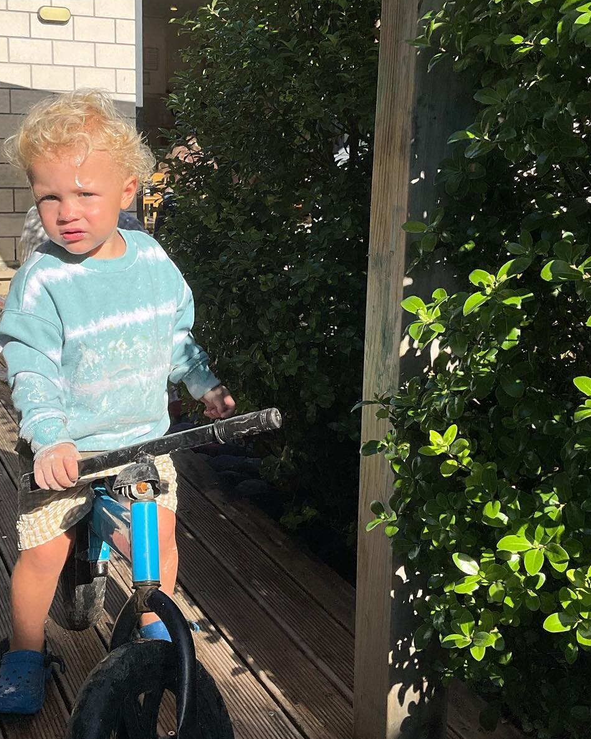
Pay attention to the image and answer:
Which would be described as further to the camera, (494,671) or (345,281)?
(345,281)

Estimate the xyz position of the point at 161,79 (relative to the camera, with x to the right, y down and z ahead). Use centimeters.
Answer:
(-220, -475, 1505)

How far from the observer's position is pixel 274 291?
3051 mm

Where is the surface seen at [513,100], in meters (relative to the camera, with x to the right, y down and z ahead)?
(0.35, -0.43, 1.50)

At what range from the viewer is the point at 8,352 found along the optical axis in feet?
6.79

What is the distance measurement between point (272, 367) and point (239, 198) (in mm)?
660

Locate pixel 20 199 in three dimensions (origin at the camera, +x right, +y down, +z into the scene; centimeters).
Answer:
(-242, -150, 808)

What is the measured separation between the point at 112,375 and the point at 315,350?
0.90 m

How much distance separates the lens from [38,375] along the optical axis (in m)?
2.06

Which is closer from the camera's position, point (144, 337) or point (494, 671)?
point (494, 671)

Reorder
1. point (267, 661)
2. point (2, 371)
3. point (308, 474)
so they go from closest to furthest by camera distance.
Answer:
point (267, 661) < point (308, 474) < point (2, 371)

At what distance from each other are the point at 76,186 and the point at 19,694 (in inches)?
49.7

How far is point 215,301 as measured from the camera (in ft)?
10.6

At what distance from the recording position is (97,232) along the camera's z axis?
6.79 ft

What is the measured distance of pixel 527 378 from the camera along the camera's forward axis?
65.2 inches

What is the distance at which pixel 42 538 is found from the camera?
229 cm

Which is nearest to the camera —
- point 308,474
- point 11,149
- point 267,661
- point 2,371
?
point 11,149

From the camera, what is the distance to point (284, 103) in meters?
3.05

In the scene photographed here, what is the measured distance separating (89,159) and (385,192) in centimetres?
64

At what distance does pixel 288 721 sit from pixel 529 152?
1.52 metres

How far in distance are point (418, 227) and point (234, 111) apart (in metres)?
1.70

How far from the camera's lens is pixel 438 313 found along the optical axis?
5.44ft

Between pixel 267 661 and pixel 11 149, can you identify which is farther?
pixel 267 661
